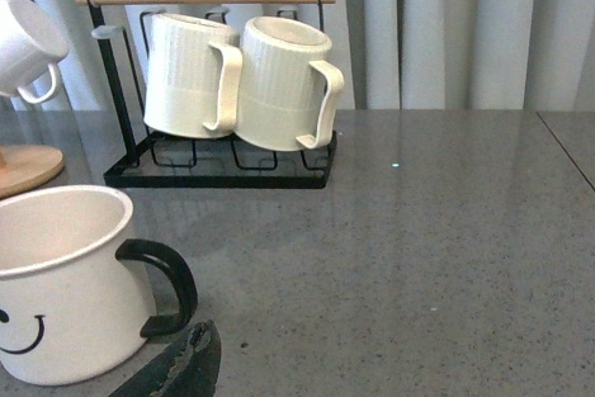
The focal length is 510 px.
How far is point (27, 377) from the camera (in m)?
0.280
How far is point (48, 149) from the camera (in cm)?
57.7
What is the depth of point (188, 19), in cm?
44.6
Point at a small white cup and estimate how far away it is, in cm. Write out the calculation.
Position in the image: (196, 60)
Opposite edges: (189, 137), (198, 18)
Size in pixels = √((198 − 189)² + (137 − 18)²) = 119 px
Actual size ≈ 10.3 cm
Depth = focal length × actual size / size in pixels = 510 × 10.3 / 119 = 44.1 cm
